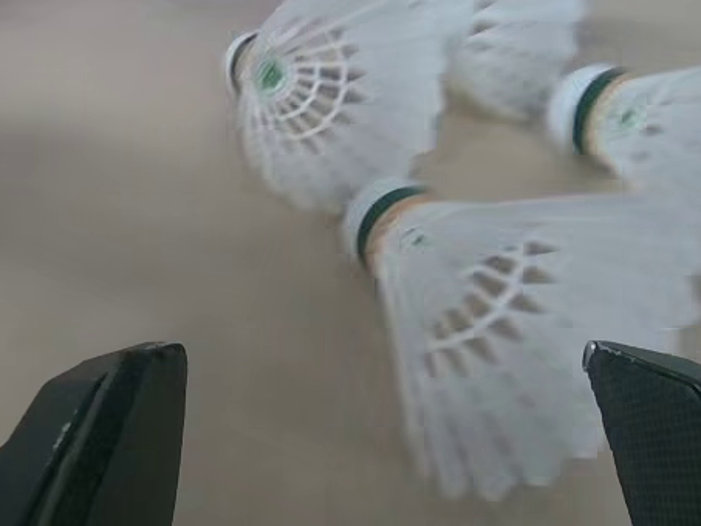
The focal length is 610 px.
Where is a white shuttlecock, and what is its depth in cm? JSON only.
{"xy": [336, 79], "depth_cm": 17.4}
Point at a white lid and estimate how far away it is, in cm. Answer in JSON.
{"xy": [567, 95], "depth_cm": 17.6}
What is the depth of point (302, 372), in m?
0.143
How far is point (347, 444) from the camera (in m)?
0.129
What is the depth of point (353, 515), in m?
0.117
